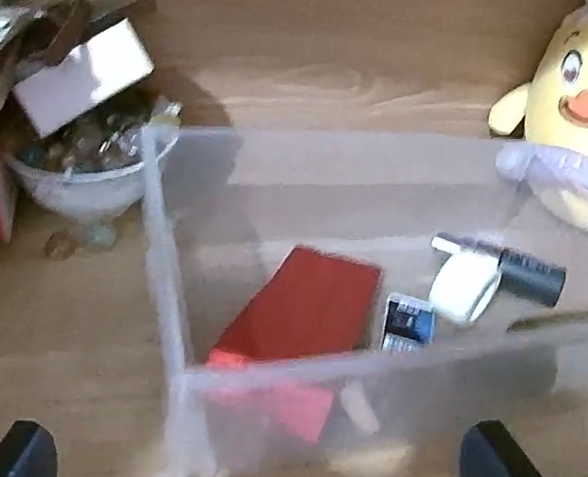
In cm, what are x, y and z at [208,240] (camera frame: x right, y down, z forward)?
(-5.2, 0.1, 33.6)

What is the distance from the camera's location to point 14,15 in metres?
0.239

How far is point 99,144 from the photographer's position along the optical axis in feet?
0.964

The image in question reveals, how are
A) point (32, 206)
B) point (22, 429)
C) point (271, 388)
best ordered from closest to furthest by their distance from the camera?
point (22, 429), point (271, 388), point (32, 206)

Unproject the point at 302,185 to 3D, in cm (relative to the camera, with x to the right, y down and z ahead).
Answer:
(0.5, -3.1, 32.8)

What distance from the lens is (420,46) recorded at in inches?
16.52

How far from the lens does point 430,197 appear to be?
1.183ft

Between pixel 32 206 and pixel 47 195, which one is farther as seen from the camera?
pixel 32 206

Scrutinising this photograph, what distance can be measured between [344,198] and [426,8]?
0.179 meters

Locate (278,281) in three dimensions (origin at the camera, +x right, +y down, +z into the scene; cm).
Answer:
(-0.8, 2.3, 29.9)

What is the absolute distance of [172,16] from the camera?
349mm

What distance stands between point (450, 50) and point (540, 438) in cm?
30.6

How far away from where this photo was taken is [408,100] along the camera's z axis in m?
0.448

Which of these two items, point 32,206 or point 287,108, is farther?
point 287,108

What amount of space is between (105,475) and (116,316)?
0.094 m

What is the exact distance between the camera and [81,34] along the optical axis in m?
0.276

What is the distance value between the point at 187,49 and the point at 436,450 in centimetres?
29.5

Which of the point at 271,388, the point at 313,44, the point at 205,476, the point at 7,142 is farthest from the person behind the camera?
the point at 313,44

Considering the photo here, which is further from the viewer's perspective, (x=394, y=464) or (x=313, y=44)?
(x=313, y=44)

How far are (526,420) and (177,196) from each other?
227mm

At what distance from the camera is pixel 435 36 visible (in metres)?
0.417

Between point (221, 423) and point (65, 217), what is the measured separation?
20.5 centimetres

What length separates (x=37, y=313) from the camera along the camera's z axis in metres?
0.273
